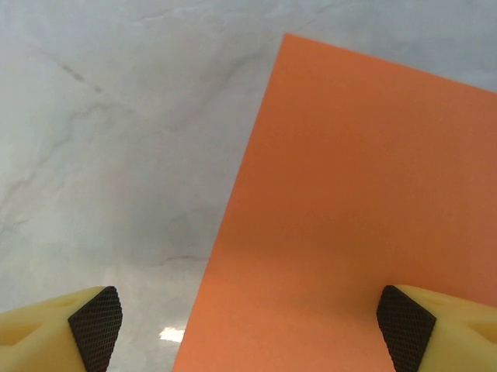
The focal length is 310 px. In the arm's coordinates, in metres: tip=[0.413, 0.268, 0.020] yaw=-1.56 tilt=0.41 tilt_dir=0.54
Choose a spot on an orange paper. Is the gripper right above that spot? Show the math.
Orange paper: at (365, 190)
Going straight down, the gripper lands at: (255, 289)
Offset right in the picture ≈ 0.033 m
Offset up in the picture ≈ 0.034 m
Picture right, in the arm's axes = (cos(yaw), sin(yaw)) = (cos(-1.56), sin(-1.56)) = (0.011, -1.000)
Picture up, in the arm's axes = (-sin(yaw), cos(yaw)) = (1.000, 0.011)
Move = offset right × picture right + offset up × picture up = 0.033 × (0.011, -1.000) + 0.034 × (1.000, 0.011) = (0.034, -0.033) m
Goal = tip + move = (0.413, 0.268) + (0.034, -0.033) = (0.447, 0.235) m
Length of the move = √(0.034² + (-0.033)²) = 0.047 m
Lined up (within 0.02 m)? 0.047 ≥ 0.02, so no
